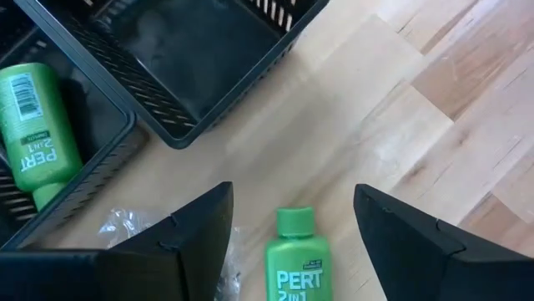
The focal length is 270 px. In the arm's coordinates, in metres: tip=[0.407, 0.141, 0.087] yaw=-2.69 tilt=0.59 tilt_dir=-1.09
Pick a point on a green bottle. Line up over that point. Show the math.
Green bottle: at (297, 253)
Spot straight below the gripper: (288, 205)
Gap right in the image ~ 0.004 m
Gap up in the image ~ -0.025 m
Image right, in the arm's axes = (cos(yaw), sin(yaw)) = (cos(-2.69), sin(-2.69)) = (-0.900, -0.436)
Image up, in the arm's axes = (-sin(yaw), cos(yaw)) = (0.436, -0.900)
Move = gap right * image right + gap up * image up = 0.004 * (-0.900, -0.436) + (-0.025) * (0.436, -0.900) = (-0.015, 0.021) m
New position = tip + move = (0.407, 0.141) + (-0.015, 0.021) = (0.392, 0.162) m
Length of the move = sqrt((-0.015)**2 + 0.021**2) = 0.026 m
Already lined up (within 0.02 m)? 0.026 >= 0.02, so no
